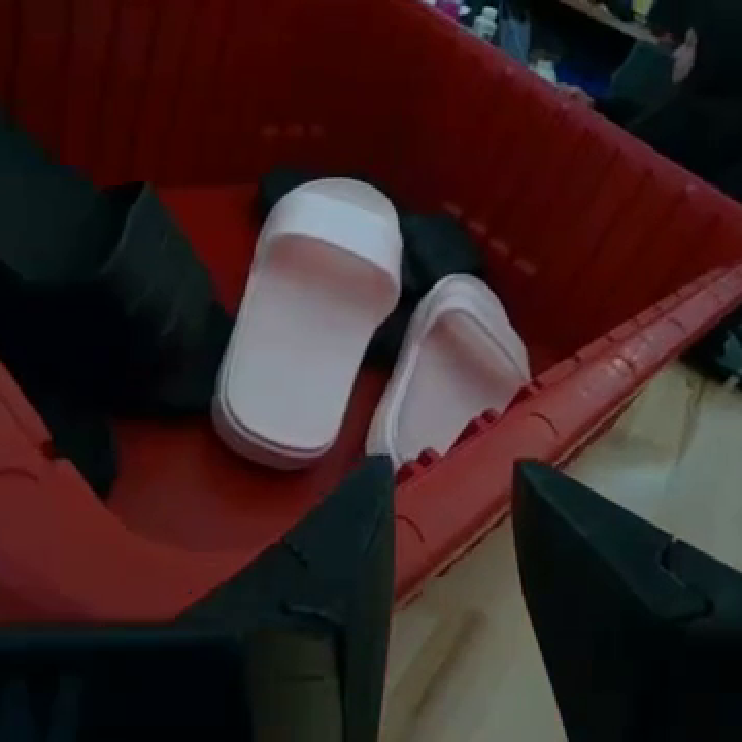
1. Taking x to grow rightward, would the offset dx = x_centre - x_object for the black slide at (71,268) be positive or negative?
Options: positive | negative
positive
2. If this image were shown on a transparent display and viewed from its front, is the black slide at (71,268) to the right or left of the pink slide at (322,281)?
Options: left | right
left
